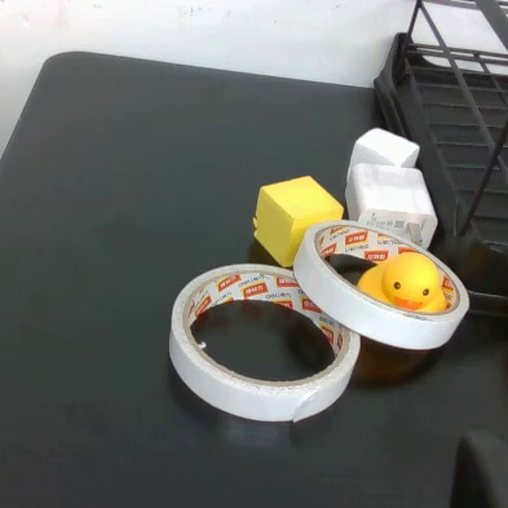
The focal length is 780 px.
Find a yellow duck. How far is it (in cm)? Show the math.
Position in the image: (403, 282)
Endpoints: (371, 267), (442, 291)
Size in pixels = sqrt((442 - 371)^2 + (291 - 267)^2) = 75 px
True size ≈ 4.0 cm
Distance = focal length * true size / size in pixels = 780 * 4.0 / 75 = 41.6 cm
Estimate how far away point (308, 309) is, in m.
0.414
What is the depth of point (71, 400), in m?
0.352
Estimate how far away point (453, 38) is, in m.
0.648
